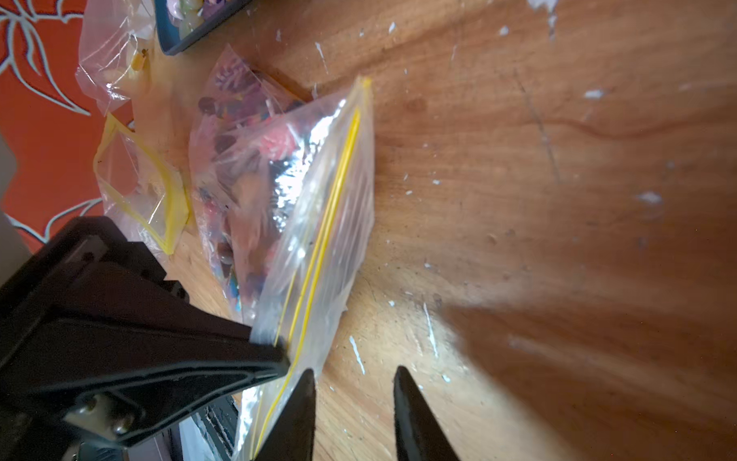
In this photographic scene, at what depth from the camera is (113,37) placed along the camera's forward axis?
1.113 ft

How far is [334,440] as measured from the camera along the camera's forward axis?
17.0 centimetres

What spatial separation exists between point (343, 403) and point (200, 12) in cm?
29.7

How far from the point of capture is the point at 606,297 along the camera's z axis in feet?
0.249

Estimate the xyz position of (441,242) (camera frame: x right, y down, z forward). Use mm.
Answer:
(28, 4, 106)

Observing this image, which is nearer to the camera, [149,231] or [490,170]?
[490,170]

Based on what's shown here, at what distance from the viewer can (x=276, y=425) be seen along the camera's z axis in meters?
0.069

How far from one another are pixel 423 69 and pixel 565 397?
0.366 feet

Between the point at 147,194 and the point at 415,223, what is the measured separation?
34.5 centimetres

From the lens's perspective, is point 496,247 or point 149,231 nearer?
point 496,247

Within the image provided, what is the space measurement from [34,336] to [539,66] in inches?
7.19

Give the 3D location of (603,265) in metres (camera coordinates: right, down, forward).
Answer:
(0.062, 0.009, 0.075)

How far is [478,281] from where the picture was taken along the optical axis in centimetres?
9.8

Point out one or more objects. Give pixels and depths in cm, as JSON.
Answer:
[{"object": "small yellow-edged bag", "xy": [143, 188], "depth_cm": 30.7}]

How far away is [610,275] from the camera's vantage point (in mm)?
75

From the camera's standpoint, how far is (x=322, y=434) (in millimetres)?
179

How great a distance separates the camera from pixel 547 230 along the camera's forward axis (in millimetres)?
83
